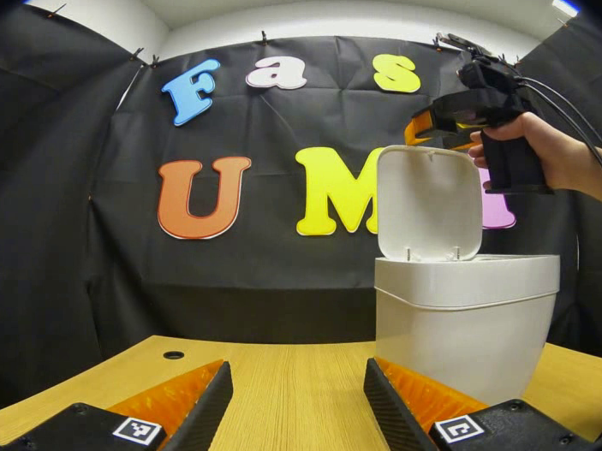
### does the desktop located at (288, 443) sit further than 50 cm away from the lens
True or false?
False

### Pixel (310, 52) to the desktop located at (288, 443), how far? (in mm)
Looks like 1180 mm.

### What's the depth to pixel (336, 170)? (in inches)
That's 28.8 in.

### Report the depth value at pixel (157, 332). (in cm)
65.2 cm.

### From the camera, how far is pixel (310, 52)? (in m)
0.813 m.

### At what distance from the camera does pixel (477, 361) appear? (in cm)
Looks like 17.6 cm.

